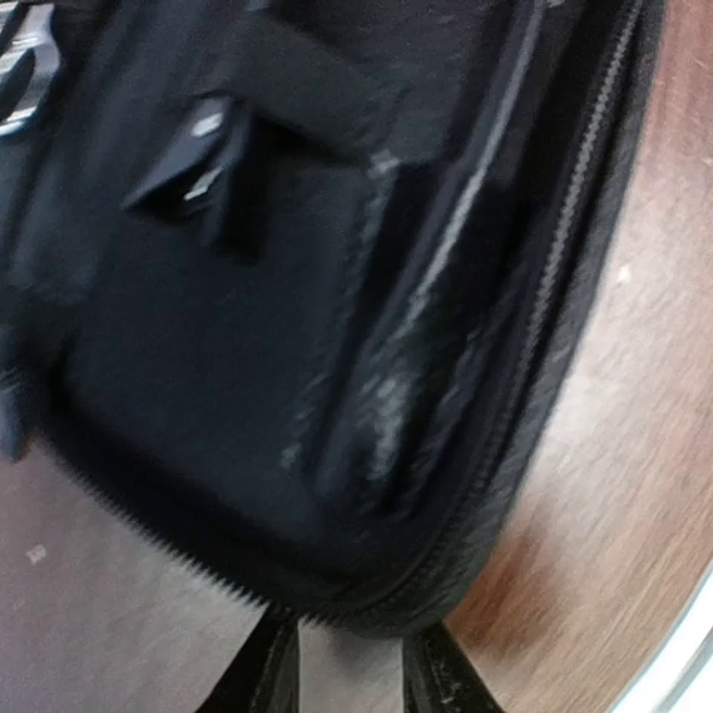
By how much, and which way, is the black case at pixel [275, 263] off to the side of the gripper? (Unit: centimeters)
1.3 cm to the left.

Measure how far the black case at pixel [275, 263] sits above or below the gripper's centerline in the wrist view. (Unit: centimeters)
7.0 cm up.

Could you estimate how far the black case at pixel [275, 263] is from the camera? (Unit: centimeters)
8.1 cm.

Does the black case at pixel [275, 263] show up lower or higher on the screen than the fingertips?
Higher.

